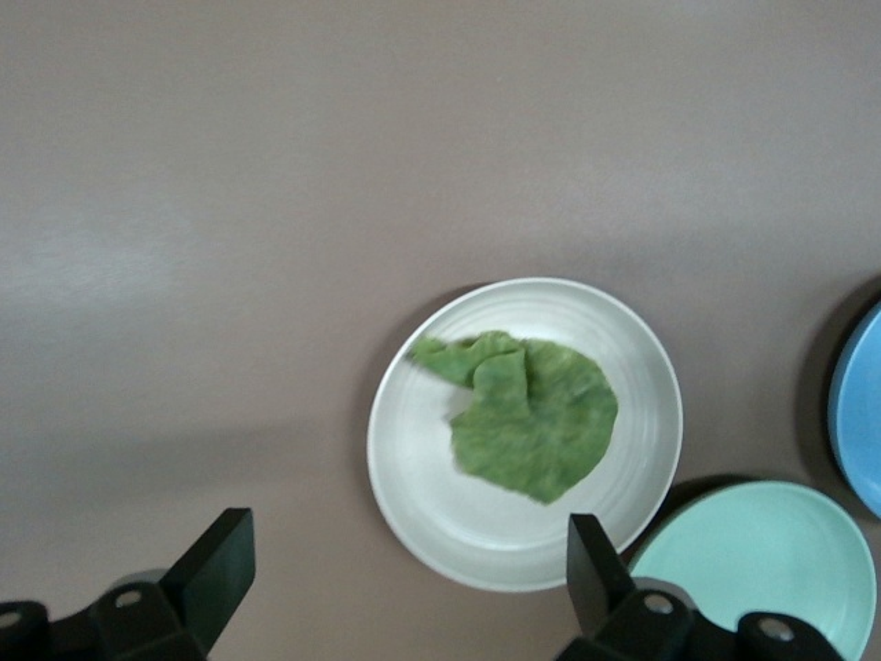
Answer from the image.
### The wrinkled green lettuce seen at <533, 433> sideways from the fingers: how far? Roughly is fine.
0.07 m to the right

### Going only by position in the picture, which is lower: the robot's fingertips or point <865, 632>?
point <865, 632>

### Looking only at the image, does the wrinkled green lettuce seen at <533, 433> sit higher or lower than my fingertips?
higher

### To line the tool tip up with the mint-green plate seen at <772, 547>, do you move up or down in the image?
down

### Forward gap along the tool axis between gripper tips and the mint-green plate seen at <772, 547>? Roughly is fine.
0.21 m

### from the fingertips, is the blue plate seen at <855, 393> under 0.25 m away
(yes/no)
no

